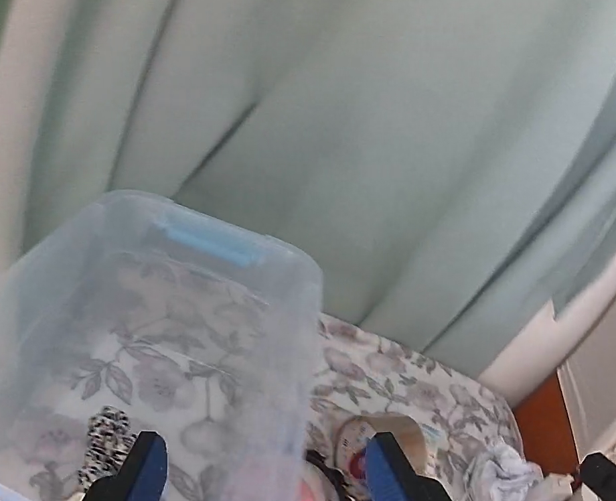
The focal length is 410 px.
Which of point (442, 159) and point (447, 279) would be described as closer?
point (442, 159)

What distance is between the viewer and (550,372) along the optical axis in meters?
0.58

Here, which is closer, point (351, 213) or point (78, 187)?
point (78, 187)

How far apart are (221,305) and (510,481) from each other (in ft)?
1.39

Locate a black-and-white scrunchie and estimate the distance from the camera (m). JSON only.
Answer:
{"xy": [109, 443], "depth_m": 0.265}

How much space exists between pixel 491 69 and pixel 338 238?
0.895 feet

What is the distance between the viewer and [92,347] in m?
0.38

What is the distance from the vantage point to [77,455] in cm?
27.5

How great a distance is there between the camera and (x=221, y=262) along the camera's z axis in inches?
14.94

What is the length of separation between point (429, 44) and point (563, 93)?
15.5 cm

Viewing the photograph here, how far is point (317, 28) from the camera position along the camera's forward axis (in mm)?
371

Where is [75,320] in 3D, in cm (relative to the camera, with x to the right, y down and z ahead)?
(-25.2, 6.8, 39.4)

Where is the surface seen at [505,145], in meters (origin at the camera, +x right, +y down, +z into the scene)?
(0.217, -0.124, 0.409)

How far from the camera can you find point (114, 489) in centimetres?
7.3

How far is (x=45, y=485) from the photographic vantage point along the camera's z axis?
238 mm

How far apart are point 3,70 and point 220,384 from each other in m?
0.36

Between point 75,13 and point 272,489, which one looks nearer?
point 272,489

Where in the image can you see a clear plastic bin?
(197, 282)

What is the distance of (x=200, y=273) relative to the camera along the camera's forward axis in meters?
0.39
